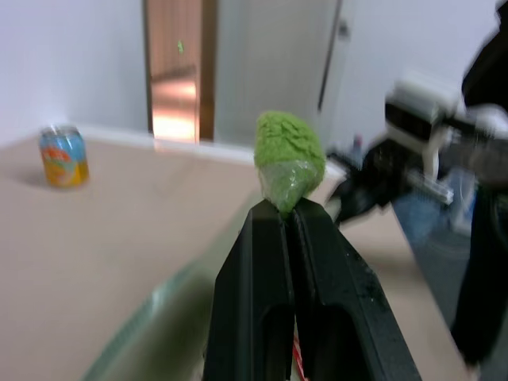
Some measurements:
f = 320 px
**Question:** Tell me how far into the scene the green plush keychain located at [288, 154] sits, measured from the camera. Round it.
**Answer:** Approximately 9 cm.

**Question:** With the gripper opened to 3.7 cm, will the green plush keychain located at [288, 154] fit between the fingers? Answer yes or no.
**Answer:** Yes

